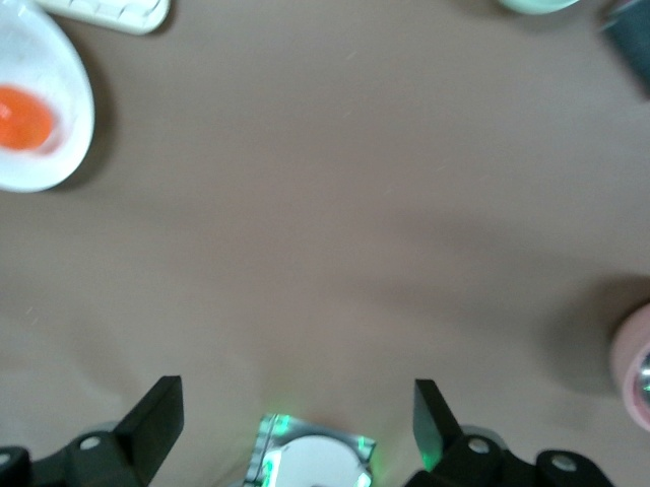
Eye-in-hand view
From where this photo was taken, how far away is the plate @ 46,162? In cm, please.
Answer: roughly 49.4 centimeters
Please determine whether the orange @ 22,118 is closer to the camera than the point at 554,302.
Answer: yes
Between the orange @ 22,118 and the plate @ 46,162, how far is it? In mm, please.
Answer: roughly 63 millimeters
